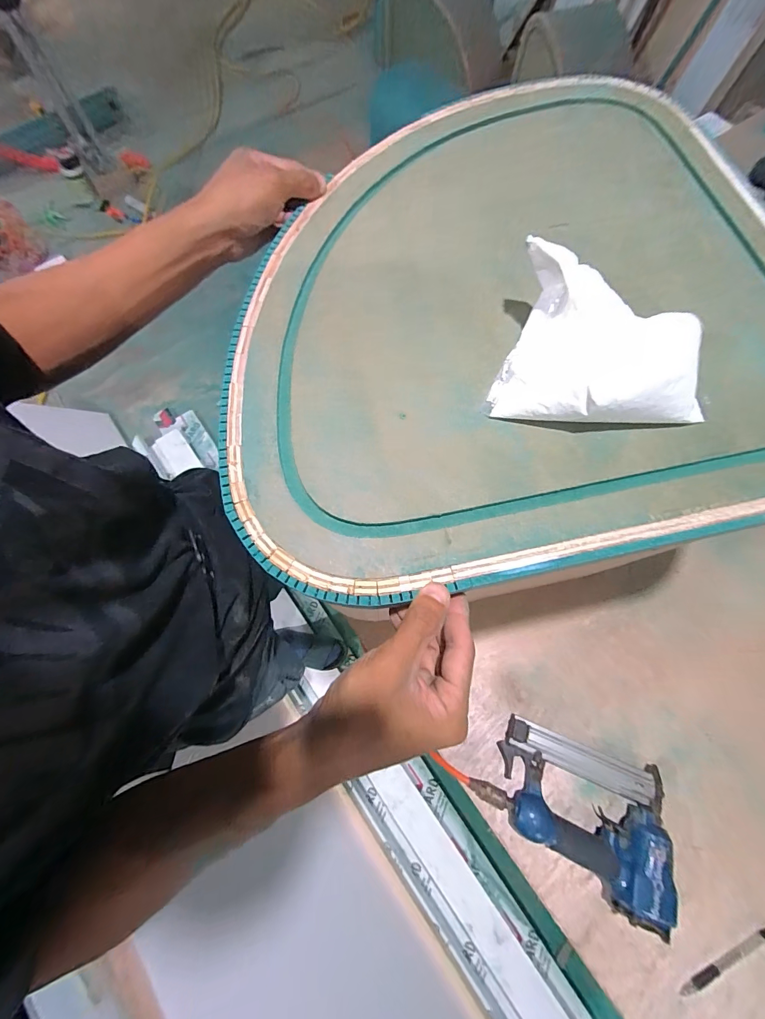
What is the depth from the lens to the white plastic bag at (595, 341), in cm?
29.3
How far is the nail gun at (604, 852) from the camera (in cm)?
50.9
